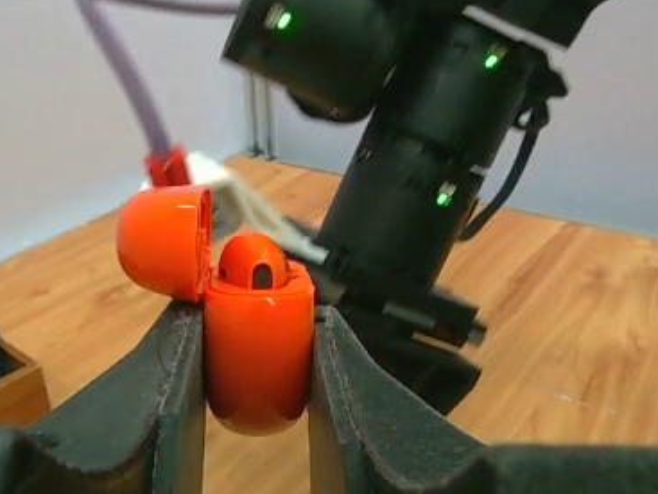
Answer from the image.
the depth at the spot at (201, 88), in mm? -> 930 mm.
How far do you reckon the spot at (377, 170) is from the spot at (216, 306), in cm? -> 18.2 cm.
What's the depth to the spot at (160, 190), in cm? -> 12.6 cm.
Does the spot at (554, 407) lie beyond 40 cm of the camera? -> Yes.
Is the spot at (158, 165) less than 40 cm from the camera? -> Yes.
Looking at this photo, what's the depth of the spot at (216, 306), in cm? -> 11.9 cm.
